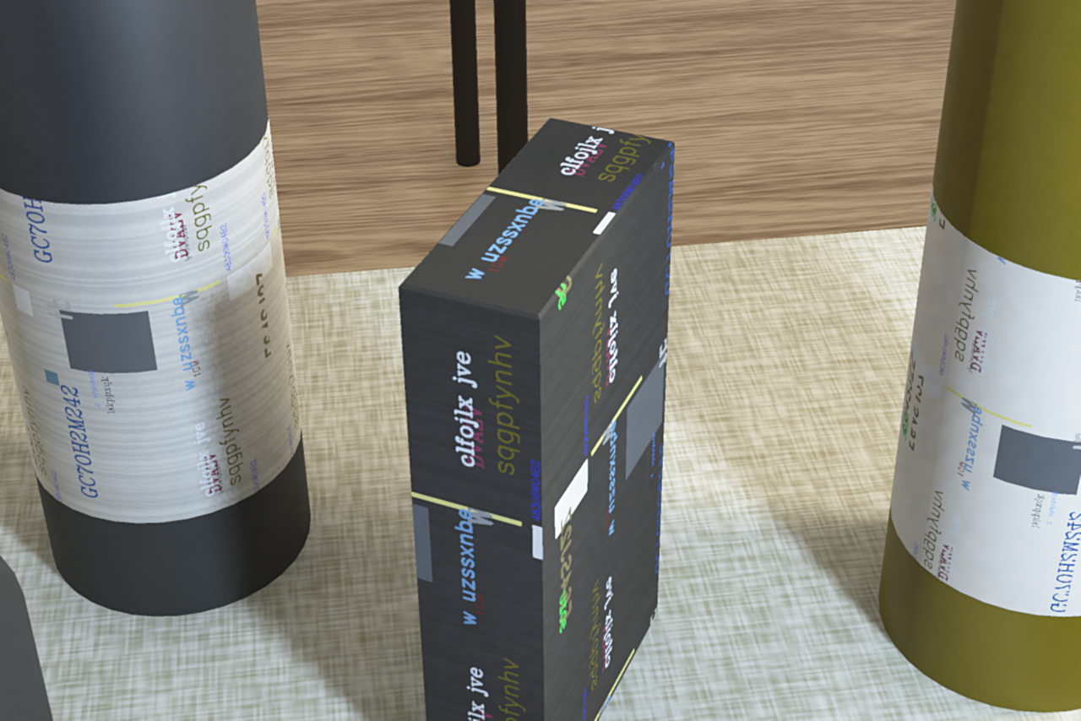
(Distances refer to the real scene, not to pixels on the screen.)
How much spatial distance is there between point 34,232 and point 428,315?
14.1cm

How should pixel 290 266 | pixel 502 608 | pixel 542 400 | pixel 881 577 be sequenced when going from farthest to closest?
1. pixel 290 266
2. pixel 881 577
3. pixel 502 608
4. pixel 542 400

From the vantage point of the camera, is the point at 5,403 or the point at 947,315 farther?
the point at 5,403

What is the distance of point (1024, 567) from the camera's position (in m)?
0.53

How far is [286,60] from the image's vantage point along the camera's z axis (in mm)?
2307

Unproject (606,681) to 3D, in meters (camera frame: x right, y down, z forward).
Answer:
(0.020, 0.097, 0.556)

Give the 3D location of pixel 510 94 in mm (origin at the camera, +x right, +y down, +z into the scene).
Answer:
(-26, -233, 1611)

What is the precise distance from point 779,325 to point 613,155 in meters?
0.26

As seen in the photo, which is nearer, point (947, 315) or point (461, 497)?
point (461, 497)

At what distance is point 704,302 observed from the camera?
2.443 ft

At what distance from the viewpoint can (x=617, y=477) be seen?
51.7cm

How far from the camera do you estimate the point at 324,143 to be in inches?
83.81

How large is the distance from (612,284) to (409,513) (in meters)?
0.19

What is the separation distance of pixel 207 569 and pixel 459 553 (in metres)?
0.14

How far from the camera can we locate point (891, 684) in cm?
57.0

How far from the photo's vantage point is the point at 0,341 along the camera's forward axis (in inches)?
28.61

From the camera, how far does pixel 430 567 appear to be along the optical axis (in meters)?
0.49

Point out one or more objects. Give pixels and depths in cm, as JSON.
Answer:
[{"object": "box", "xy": [540, 427], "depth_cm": 44.5}]
